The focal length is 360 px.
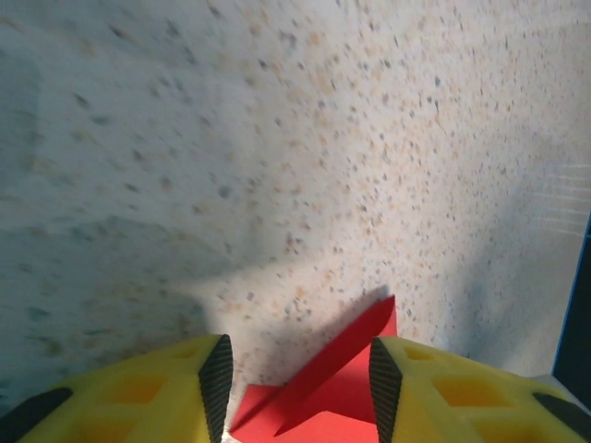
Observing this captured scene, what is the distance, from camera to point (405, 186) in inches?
5.87

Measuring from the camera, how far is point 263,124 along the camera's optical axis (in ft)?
0.311

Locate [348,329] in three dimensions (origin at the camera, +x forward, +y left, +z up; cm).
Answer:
(13.9, -2.1, -4.2)

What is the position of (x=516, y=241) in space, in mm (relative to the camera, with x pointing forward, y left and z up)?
(278, -173, -16)

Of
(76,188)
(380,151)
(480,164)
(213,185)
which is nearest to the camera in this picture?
(76,188)

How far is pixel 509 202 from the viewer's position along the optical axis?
0.812 ft

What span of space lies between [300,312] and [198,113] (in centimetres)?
7.0

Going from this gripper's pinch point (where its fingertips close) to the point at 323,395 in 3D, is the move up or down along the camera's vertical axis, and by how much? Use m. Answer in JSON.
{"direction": "down", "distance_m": 0.026}

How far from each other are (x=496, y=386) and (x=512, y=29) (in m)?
0.203

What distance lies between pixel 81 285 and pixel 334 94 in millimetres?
85

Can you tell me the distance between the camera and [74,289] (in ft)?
0.234

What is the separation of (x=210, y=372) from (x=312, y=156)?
66 millimetres

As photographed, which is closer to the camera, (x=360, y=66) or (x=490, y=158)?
(x=360, y=66)

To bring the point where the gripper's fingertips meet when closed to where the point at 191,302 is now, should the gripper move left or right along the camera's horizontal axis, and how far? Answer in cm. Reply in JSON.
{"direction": "left", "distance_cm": 2.7}

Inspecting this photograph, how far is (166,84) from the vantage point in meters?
0.076

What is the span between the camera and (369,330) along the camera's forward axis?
5.46 inches

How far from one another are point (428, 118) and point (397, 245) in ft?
0.181

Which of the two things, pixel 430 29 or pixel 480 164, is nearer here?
pixel 430 29

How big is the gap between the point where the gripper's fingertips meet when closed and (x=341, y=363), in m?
0.039

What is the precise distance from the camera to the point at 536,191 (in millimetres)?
290

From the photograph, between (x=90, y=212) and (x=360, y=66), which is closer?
(x=90, y=212)

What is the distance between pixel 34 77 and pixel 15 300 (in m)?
0.040

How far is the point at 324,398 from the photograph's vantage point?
0.124 meters

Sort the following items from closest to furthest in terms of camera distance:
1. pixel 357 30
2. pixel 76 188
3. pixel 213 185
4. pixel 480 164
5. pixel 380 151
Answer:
pixel 76 188
pixel 213 185
pixel 357 30
pixel 380 151
pixel 480 164

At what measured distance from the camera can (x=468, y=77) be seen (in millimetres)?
169

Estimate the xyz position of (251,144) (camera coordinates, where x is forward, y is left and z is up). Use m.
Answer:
(0.093, 0.011, 0.020)

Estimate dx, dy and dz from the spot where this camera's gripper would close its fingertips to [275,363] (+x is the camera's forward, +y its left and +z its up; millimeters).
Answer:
(23, 8, -12)
